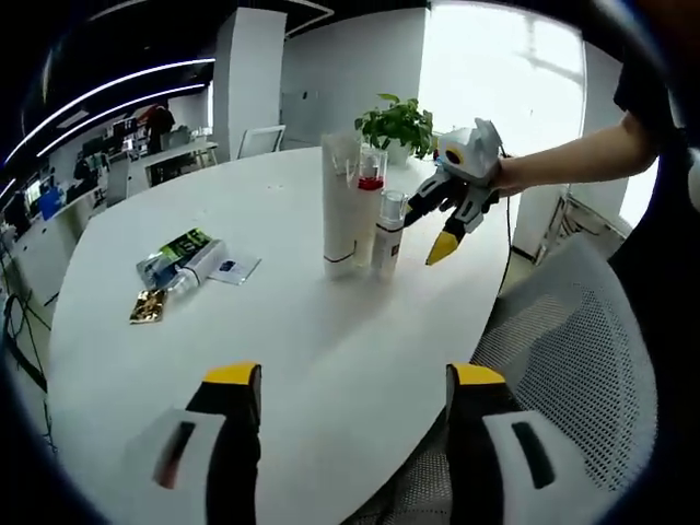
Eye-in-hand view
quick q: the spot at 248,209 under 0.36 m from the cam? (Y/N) N
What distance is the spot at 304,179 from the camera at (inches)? Roughly 27 in.
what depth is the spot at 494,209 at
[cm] Somewhere near 66 cm.
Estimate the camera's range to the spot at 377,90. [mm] 2203 mm or so.
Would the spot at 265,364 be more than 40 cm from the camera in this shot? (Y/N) N
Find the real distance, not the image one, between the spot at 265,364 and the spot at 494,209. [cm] I get 77 cm.
